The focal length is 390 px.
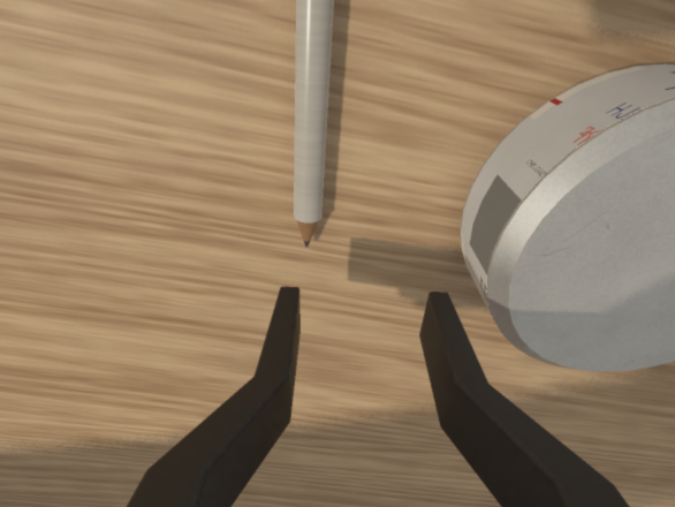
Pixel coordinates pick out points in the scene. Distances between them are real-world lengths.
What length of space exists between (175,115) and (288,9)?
0.042m

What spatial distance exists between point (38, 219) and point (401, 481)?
0.722ft

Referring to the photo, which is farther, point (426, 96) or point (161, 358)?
point (161, 358)

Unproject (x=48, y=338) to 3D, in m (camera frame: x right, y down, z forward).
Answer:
(-0.118, 0.035, 0.158)

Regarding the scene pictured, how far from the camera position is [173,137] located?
0.113 metres

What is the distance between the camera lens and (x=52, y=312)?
150 millimetres

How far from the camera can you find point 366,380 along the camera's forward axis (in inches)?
6.90

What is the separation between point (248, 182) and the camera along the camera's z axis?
0.122 metres

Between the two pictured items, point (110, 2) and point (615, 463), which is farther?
point (615, 463)

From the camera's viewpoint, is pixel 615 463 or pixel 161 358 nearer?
pixel 161 358

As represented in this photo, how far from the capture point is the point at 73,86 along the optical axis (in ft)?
0.345

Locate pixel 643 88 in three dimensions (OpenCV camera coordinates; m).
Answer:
(0.068, -0.037, 0.088)

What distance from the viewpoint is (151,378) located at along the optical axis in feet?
0.566

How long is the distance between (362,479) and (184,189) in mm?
192

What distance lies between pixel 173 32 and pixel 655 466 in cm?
30.4

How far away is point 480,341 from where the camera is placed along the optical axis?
162 millimetres

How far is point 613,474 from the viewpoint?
0.734ft
